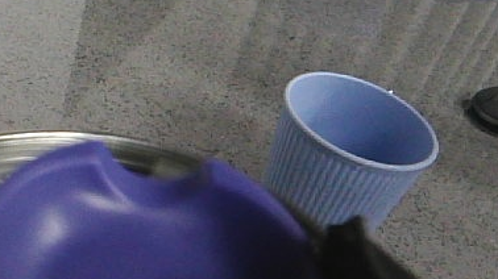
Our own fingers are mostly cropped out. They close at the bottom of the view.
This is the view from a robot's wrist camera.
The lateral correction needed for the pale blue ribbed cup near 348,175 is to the right.
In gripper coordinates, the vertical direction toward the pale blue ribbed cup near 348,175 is down.
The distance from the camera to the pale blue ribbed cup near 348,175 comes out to 13.0 in.
